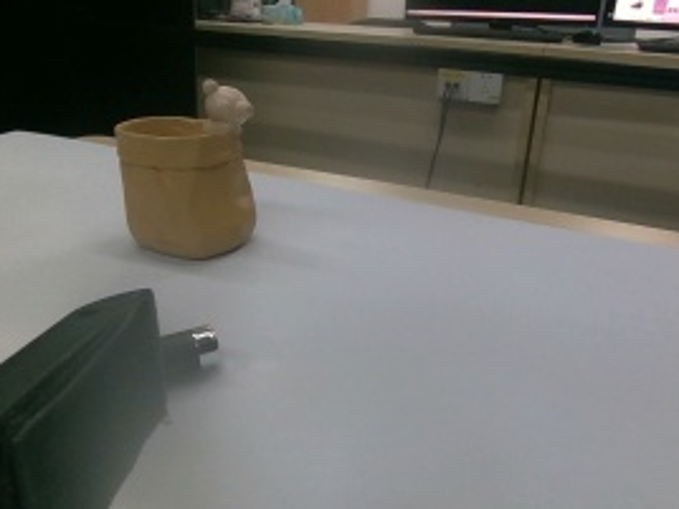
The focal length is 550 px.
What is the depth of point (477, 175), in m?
1.572
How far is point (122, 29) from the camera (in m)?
1.314
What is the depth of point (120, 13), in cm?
129.9
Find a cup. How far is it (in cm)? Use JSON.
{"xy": [186, 186], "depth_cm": 32.8}
